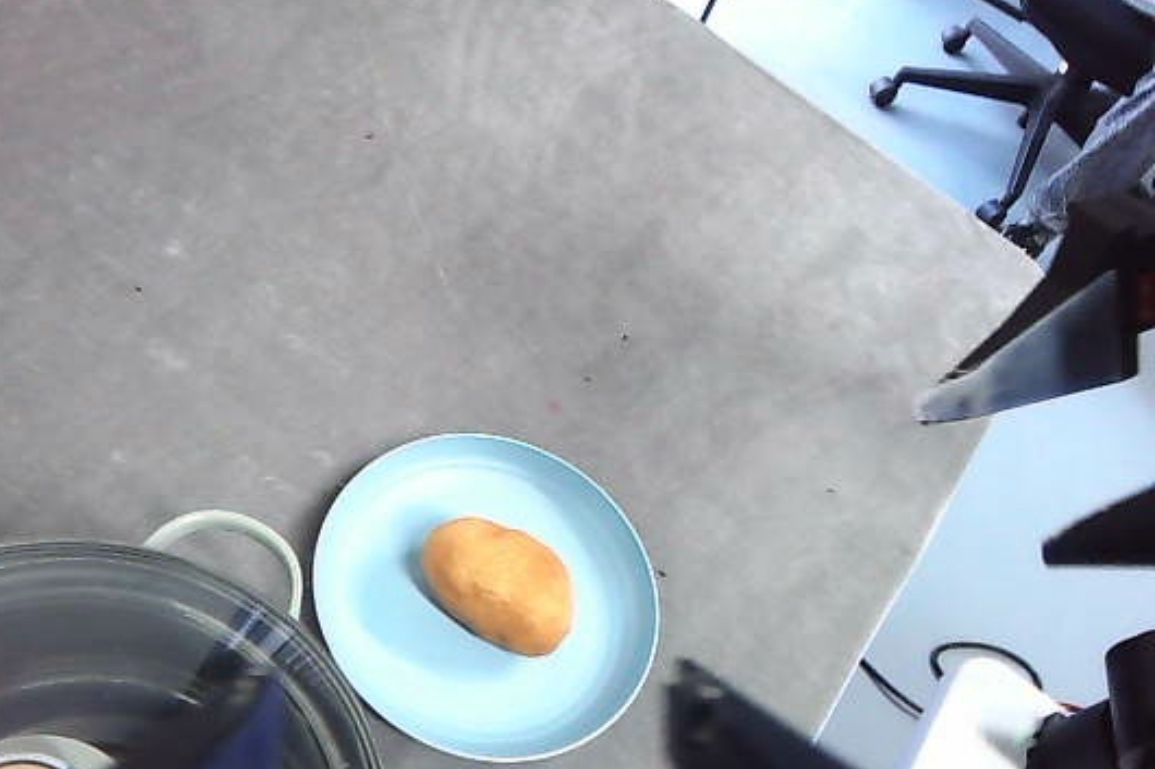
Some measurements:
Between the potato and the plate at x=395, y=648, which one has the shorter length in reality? the potato
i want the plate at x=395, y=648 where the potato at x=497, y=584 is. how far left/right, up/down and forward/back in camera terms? right: 56 mm / up: 36 mm / back: 20 mm
